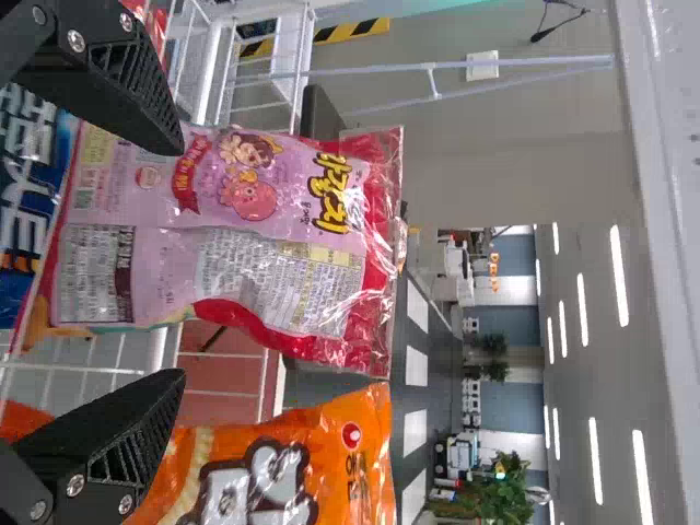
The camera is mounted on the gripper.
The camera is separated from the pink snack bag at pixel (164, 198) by 24.3 cm.
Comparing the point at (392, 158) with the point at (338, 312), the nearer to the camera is the point at (338, 312).
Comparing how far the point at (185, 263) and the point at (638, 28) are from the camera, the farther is the point at (638, 28).
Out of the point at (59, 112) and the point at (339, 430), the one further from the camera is the point at (59, 112).
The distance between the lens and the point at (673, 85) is 26.7 cm.
